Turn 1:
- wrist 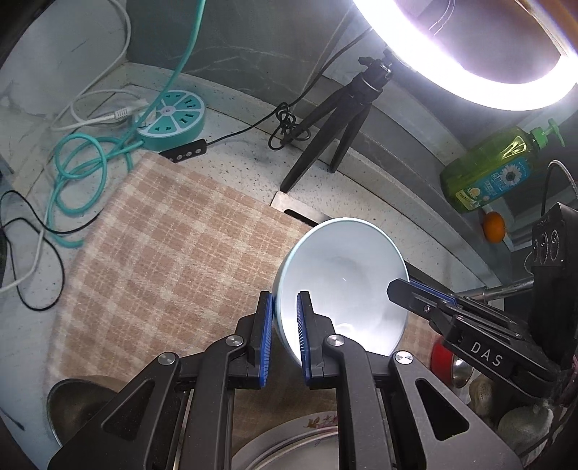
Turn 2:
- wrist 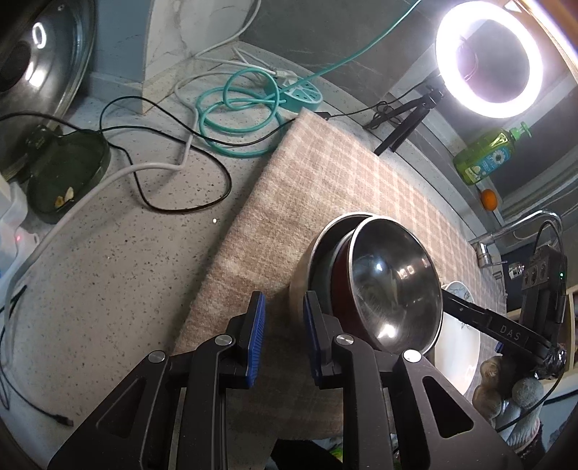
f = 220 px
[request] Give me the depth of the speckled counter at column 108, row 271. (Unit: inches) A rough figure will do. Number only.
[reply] 6
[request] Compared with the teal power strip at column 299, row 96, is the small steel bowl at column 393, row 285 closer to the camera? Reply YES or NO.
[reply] YES
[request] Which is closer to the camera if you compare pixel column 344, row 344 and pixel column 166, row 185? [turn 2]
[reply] pixel column 344, row 344
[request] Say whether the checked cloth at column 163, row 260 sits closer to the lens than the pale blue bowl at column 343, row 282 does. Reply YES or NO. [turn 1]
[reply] NO
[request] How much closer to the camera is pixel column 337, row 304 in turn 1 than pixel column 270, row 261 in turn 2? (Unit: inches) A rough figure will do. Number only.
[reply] 2
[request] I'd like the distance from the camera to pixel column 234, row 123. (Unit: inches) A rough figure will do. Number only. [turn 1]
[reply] 13
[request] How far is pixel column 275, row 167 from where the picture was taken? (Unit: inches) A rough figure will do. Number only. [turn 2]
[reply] 9
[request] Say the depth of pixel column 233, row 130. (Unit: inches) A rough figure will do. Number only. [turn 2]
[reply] 11
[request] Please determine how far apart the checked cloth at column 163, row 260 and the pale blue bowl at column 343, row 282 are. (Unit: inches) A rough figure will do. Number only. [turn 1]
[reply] 7
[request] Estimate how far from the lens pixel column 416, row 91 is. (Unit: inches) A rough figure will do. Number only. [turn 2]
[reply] 17
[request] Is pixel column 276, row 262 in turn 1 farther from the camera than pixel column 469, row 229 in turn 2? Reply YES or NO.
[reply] NO
